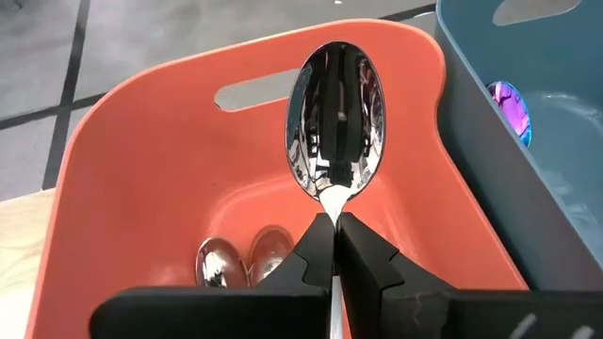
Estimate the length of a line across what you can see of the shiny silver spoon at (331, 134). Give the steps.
Actual size ~ 3.5 cm
Opposite edges: (286, 134), (384, 134)
Size in the image = 384 - 286 = 98 px
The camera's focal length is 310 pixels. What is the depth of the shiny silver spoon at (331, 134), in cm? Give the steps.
Distance = focal length * actual size / size in the image = 310 * 3.5 / 98 = 11.1 cm
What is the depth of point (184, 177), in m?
0.208
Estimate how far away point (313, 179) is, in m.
0.108
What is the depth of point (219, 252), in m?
0.206
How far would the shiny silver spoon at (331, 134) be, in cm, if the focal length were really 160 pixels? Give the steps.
Distance = focal length * actual size / size in the image = 160 * 3.5 / 98 = 5.7 cm
